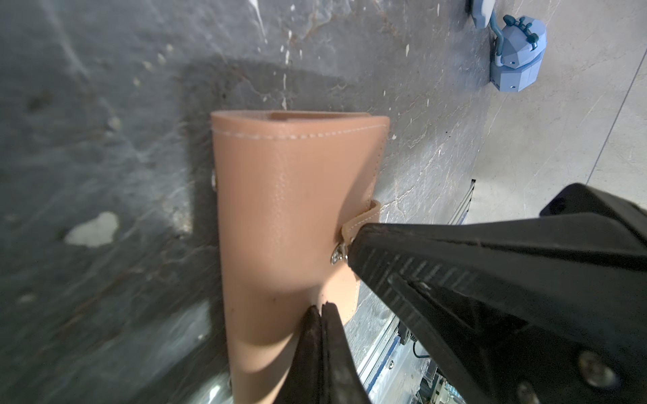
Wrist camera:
The separation between the fingertips and the metal snap seen at (338, 257) measures 2.8 cm.
